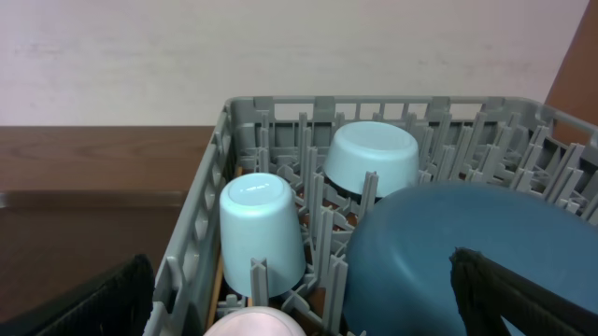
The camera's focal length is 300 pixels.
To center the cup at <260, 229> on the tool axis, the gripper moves 1.1 inches to the left and 2.5 inches down.
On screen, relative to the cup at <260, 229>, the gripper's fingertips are lower.
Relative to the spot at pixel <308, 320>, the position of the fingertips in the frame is higher.
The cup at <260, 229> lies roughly 5.1 inches from the fingertips.
